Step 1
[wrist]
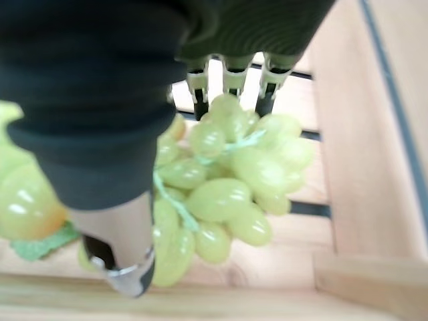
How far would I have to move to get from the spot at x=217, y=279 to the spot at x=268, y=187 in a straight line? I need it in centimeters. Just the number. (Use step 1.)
9.4
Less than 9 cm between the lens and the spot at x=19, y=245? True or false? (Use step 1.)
False.
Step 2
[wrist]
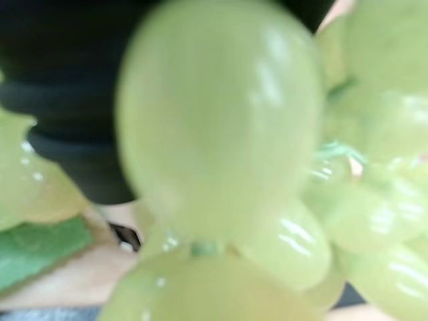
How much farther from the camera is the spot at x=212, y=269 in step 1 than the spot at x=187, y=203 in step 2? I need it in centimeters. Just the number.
11.3
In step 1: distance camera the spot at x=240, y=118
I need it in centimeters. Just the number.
15.2
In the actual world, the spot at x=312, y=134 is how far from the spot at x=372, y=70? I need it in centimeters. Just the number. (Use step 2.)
2.6
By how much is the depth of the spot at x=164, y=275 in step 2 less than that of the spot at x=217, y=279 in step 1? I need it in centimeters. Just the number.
11.2
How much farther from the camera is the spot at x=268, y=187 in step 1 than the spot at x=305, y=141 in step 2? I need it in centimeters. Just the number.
7.0
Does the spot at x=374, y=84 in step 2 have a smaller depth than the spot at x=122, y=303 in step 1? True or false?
True.
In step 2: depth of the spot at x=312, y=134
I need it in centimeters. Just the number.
7.0
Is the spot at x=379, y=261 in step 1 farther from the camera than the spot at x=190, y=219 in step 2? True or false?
True.
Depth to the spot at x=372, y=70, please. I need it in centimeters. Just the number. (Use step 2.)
6.6
